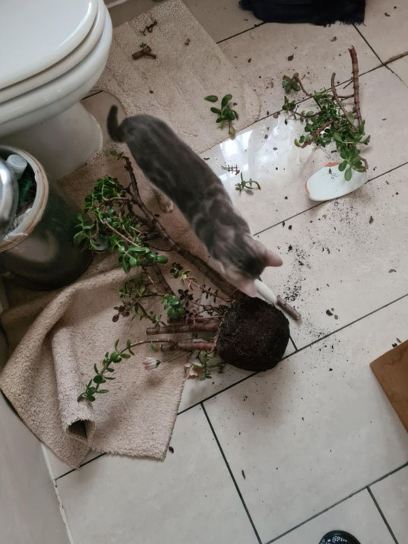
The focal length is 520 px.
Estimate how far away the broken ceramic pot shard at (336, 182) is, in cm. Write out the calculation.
Endpoints: (306, 193), (366, 171)
True size ~ 19.2 cm
Size in pixels = sqrt((366 - 306)**2 + (193 - 171)**2) = 64 px
Distance from the camera = focal length * true size / size in pixels = 520 * 19.2 / 64 = 156.0 cm
